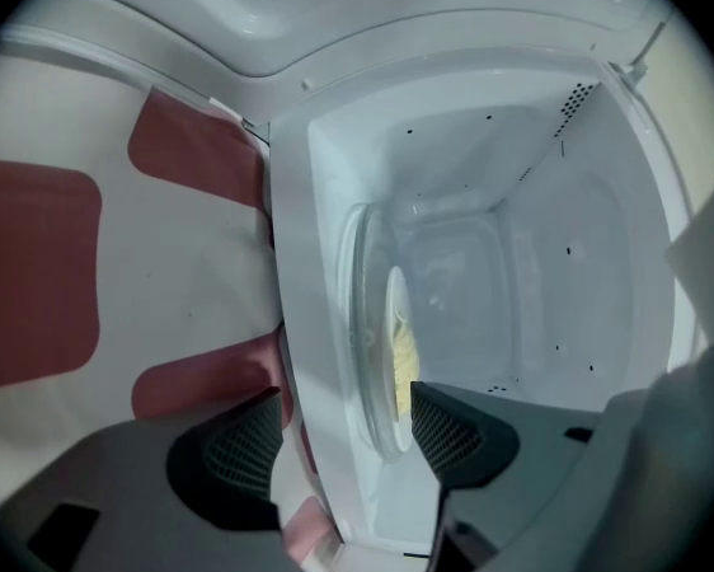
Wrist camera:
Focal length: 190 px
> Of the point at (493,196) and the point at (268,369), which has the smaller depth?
the point at (268,369)
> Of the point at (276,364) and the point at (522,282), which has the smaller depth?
the point at (276,364)
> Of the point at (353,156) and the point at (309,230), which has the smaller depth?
the point at (309,230)
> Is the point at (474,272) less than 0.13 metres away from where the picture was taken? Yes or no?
no
